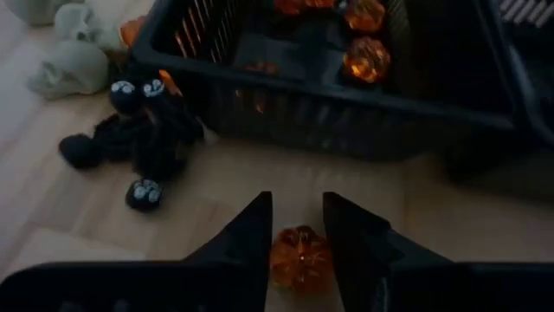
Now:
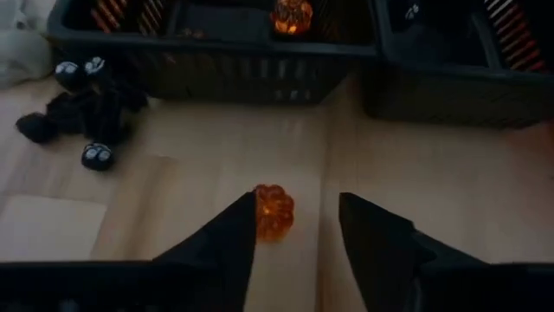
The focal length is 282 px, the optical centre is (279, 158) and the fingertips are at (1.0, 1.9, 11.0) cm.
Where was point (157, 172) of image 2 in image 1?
[208, 219]
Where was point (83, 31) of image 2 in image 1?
[166, 55]
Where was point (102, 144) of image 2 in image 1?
[153, 181]
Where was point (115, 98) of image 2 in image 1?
[173, 129]
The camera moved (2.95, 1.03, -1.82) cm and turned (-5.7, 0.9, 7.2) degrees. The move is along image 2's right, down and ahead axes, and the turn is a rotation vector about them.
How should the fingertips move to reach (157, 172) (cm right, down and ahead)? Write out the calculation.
Match in image 1: (208, 219)
Lens distortion: small
With the camera's turn undone = (208, 219) rotated by (5.7, -0.9, -7.2) degrees = (211, 199)
Parallax in x = 211 − 157 = 54 px
Pixels from centre = 211 − 279 = -68 px
Depth = (focal length × move right − pixels from centre × move ahead) / parallax = (282 × 2.95 − (-68) × (-1.82)) / 54 = (831.9 − 123.76) / 54 = 708.14 / 54 = 13.1 cm
Right of the camera = (x − centre x) × depth / focal length = (157 − 279) × 13.1 / 282 = -5.7 cm
Down from the camera = (y − centre y) × depth / focal length = (172 − 158) × 13.1 / 282 = 0.7 cm
Offset = (right, down, depth) − fingertips = (-5.7, 0.7, 13.1) − (1.0, 1.9, 11.0) = (-6.7, -1.2, 2.1) cm
Would closing now pinch that exact spot? no
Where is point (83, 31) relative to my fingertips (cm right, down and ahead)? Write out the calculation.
Match in image 1: (166, 55)
Lens distortion: small
With the camera's turn undone = (166, 55) rotated by (5.7, -0.9, -7.2) degrees = (142, 37)
Parallax in x = 142 − 83 = 59 px
Pixels from centre = 142 − 279 = -137 px
Depth = (focal length × move right − pixels from centre × move ahead) / parallax = (282 × 2.95 − (-137) × (-1.82)) / 59 = (831.9 − 249.34) / 59 = 582.56 / 59 = 9.9 cm
Right of the camera = (x − centre x) × depth / focal length = (83 − 279) × 9.9 / 282 = -6.9 cm
Down from the camera = (y − centre y) × depth / focal length = (31 − 158) × 9.9 / 282 = -4.5 cm
Offset = (right, down, depth) − fingertips = (-6.9, -4.5, 9.9) − (1.0, 1.9, 11.0) = (-7.9, -6.4, -1.1) cm
Would closing now pinch that exact spot? no
